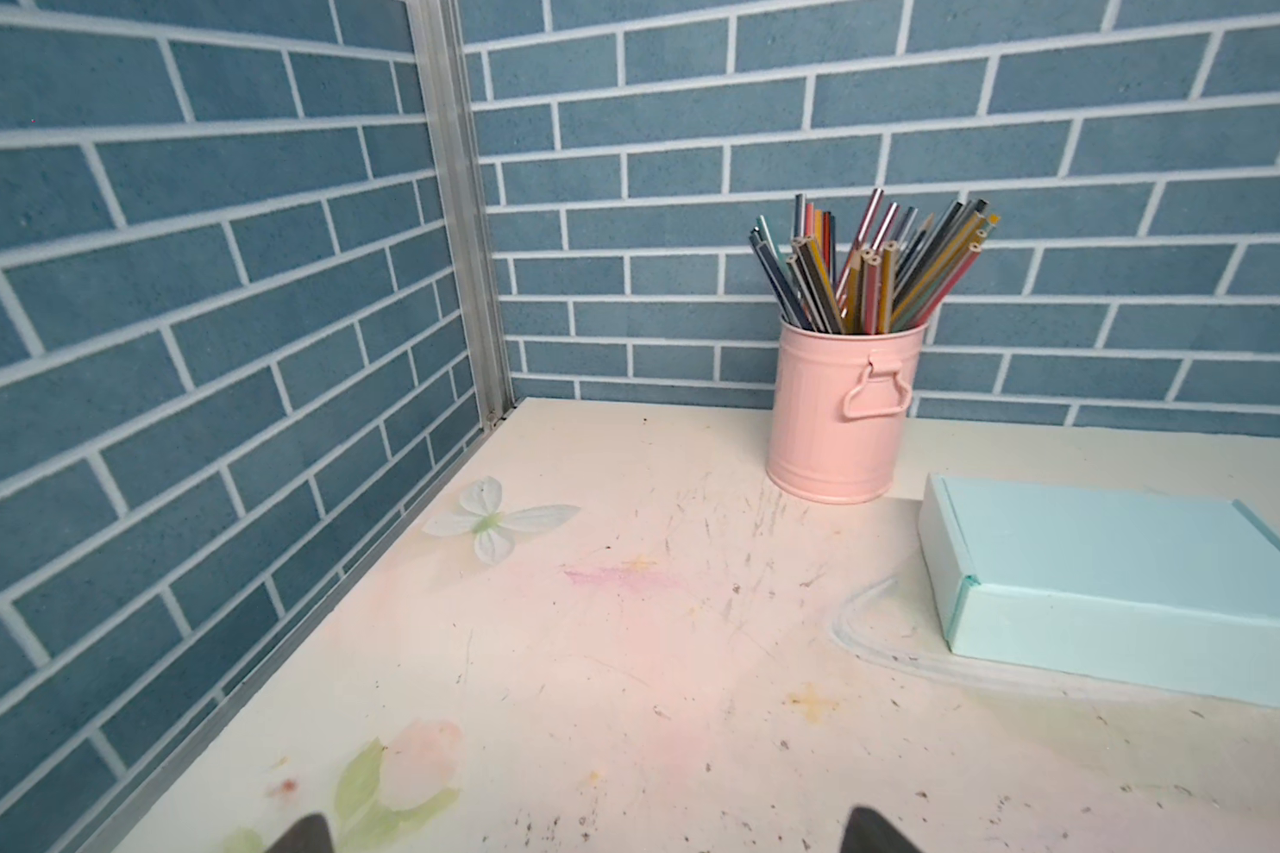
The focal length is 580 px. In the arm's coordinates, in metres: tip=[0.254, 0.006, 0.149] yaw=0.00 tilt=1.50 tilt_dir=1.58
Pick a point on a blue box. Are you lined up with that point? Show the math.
Blue box: pixel (1140, 598)
Going straight down, the gripper lands: below the picture
Error right in the picture ≈ 0.259 m
Error up in the picture ≈ 0.152 m
Picture right, in the arm's axes = (cos(yaw), sin(yaw)) = (cos(0.00), sin(0.00)) = (1.000, 0.000)
Picture up, in the arm's axes = (-sin(yaw), cos(yaw)) = (0.000, 1.000)
Move = error right * picture right + error up * picture up = 0.259 * (1.000, 0.000) + 0.152 * (0.000, 1.000) = (0.259, 0.152) m
Target = tip + move = (0.254, 0.006) + (0.259, 0.152) = (0.513, 0.158) m
Length of the move = sqrt(0.259^2 + 0.152^2) = 0.300 m
Lined up (within 0.02 m)? 0.300 >= 0.02, so no
